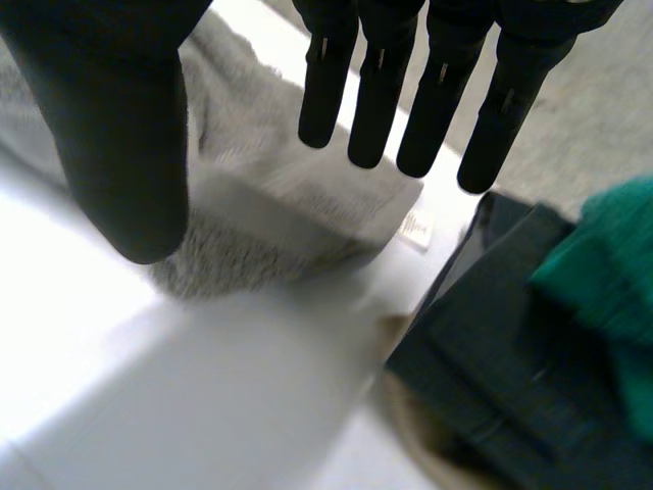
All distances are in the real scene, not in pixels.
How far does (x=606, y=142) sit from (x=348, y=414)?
487mm

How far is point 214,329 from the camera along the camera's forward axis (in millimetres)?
150

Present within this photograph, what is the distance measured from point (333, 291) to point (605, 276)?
11.1cm

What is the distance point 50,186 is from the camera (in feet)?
0.518

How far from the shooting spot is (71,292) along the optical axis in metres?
0.134

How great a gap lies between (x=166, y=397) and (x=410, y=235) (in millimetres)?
200

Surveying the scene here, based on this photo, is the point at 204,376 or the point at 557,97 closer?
the point at 204,376

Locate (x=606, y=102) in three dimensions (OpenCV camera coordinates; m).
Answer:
(0.322, -0.158, 0.452)

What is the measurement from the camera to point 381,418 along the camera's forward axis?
156 millimetres

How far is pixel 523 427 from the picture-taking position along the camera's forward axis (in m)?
0.113

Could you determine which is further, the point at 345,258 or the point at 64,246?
the point at 345,258

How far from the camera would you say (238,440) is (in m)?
0.127

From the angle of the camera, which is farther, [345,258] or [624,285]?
[345,258]

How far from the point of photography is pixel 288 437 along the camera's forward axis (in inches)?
5.30

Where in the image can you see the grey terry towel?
[256,194]

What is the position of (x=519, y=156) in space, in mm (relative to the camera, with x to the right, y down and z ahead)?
(253, -109, 515)

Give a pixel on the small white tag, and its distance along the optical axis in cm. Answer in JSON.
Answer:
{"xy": [414, 229], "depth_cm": 29.4}

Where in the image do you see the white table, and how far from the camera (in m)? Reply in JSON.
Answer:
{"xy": [152, 358], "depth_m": 0.132}

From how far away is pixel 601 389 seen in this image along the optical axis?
0.118 meters

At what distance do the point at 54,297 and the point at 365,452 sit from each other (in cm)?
11.9
